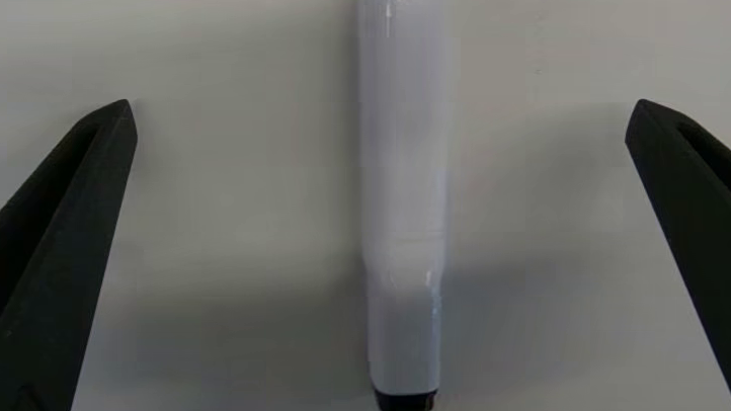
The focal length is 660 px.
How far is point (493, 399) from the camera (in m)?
0.15
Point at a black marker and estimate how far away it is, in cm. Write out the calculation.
Position in the image: (402, 81)
Edges: (358, 96), (448, 96)
Apparent size = 448 - 358 = 90 px
Real size ≈ 1.8 cm
Depth = focal length · real size / apparent size = 660 · 1.8 / 90 = 13.2 cm
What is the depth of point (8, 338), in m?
0.07
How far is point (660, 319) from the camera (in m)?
0.15
